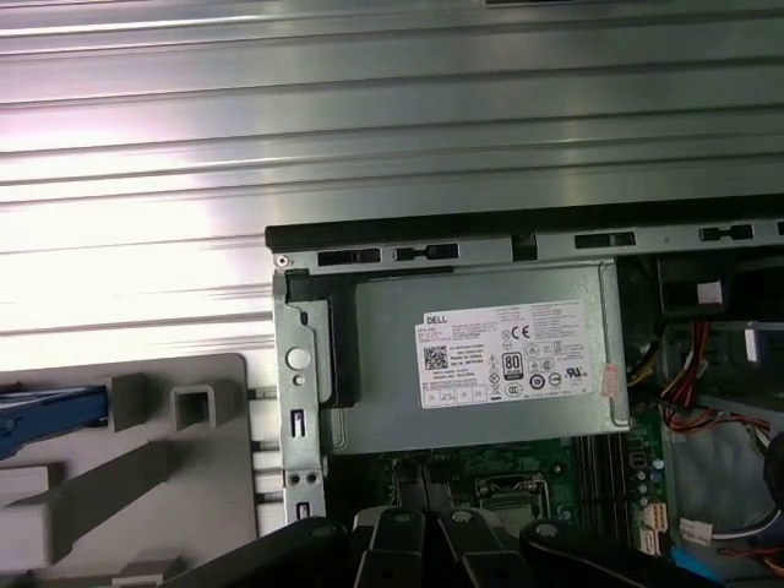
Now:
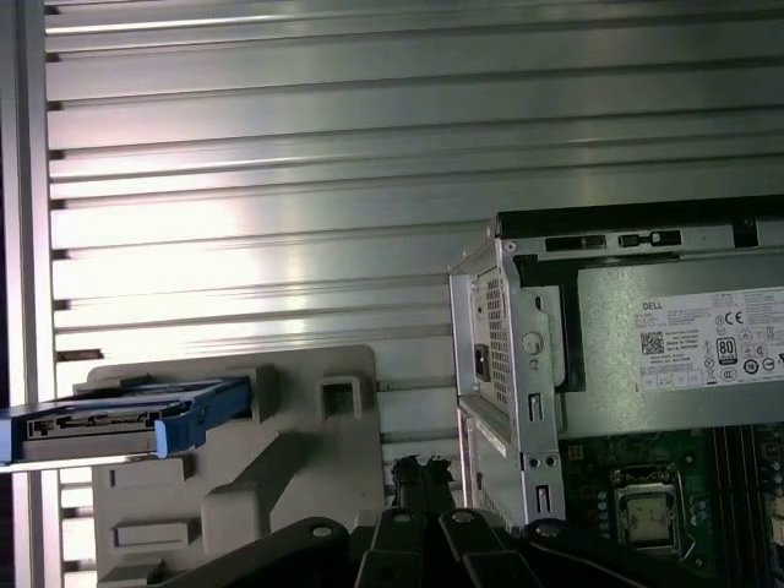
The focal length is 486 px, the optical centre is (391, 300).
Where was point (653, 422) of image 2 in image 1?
[440, 437]
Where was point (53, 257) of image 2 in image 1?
out of view
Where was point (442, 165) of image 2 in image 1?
[317, 173]
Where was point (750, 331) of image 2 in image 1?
[537, 345]
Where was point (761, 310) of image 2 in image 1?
[548, 324]
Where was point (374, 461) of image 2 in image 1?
[243, 469]
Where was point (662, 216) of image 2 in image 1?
[438, 229]
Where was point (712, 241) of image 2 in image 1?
[490, 255]
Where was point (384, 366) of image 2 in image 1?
[260, 374]
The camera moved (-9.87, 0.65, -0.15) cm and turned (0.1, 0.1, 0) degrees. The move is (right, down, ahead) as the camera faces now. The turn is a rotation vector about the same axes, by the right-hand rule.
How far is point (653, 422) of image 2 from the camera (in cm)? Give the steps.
In image 1: (440, 437)
Lens distortion: small
Without the rotation = (440, 437) rotated by (-0.1, -0.1, 0) degrees = (439, 438)
Disparity in x = 439 - 653 = -214 px
Pixels from centre = 439 - 391 = 48 px
Depth = (focal length * move right - pixels from centre * move ahead) / disparity = (486 * (-9.87) - 48 * (-0.15)) / (-214) = (-4796.82 - (-7.2)) / (-214) = -4789.62 / (-214) = 22.4 cm
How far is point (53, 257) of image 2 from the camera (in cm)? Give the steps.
In image 1: out of view, so can't triangulate
Depth by eye ~ 37.8 cm
